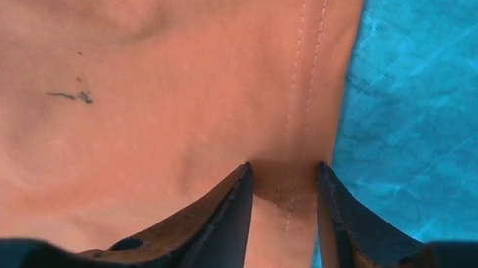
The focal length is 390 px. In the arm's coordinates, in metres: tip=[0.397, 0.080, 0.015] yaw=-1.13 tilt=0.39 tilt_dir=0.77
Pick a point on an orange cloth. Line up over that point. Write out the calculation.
Orange cloth: pixel (164, 34)
Where the gripper would land: (284, 170)
Gap right in the image ~ -0.040 m
Gap up in the image ~ 0.052 m
Image right, in the arm's axes = (cos(yaw), sin(yaw)) = (cos(-1.13), sin(-1.13)) = (0.427, -0.904)
Image up, in the arm's axes = (-sin(yaw), cos(yaw)) = (0.904, 0.427)
Move = gap right * image right + gap up * image up = -0.040 * (0.427, -0.904) + 0.052 * (0.904, 0.427) = (0.030, 0.058) m
New position = tip + move = (0.397, 0.080) + (0.030, 0.058) = (0.427, 0.138) m
Distance to move = sqrt(0.030**2 + 0.058**2) = 0.065 m
Lined up before moving (within 0.02 m)? 0.065 >= 0.02, so no
